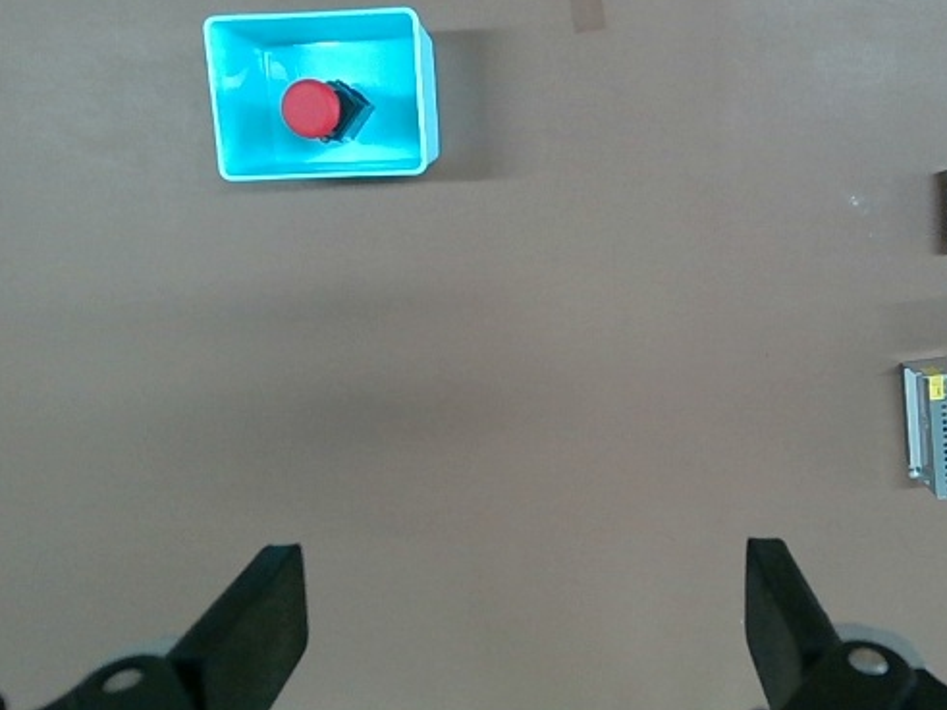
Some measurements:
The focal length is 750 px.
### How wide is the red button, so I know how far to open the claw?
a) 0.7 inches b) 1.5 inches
b

